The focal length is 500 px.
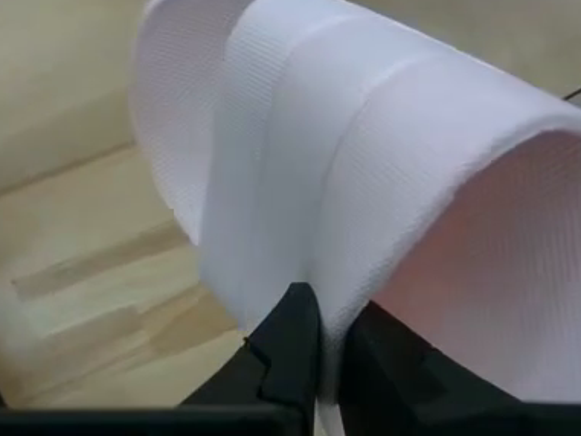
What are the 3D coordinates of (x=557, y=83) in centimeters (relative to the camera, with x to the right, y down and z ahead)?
(17.4, -8.8, 32.5)

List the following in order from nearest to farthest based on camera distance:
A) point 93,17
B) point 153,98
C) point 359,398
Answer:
point 359,398 < point 153,98 < point 93,17

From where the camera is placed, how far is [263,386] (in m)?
0.062

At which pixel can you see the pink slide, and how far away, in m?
(424, 201), 0.083 m

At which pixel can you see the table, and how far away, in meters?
(12, 215), 0.315 meters

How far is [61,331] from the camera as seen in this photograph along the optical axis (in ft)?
1.092

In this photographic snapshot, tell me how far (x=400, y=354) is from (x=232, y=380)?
0.98 inches

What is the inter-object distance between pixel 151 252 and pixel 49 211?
0.232 ft

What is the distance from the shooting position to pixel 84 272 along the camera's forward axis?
326 mm

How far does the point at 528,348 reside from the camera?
0.134 meters

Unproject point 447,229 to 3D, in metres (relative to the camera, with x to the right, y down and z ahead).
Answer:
(0.042, 0.003, 0.133)

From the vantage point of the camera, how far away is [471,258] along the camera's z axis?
0.440 ft

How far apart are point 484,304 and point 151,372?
270mm

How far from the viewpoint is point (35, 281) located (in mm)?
325

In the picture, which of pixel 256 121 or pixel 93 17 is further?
pixel 93 17

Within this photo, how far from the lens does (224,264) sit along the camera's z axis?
0.140 meters

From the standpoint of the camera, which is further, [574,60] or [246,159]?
[574,60]

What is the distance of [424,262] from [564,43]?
0.264 metres

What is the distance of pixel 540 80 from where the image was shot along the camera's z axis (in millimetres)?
323
